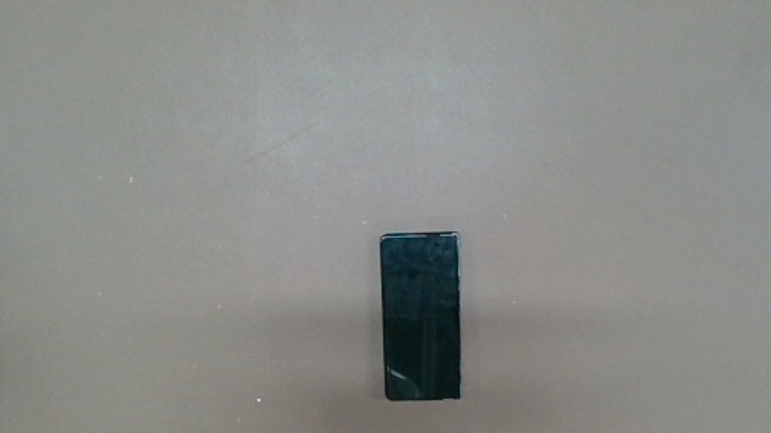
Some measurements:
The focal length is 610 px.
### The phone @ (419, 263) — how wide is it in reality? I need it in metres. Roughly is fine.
0.07 metres

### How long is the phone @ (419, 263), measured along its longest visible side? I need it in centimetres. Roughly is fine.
16 centimetres

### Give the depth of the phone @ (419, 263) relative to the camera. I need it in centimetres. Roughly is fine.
55 centimetres

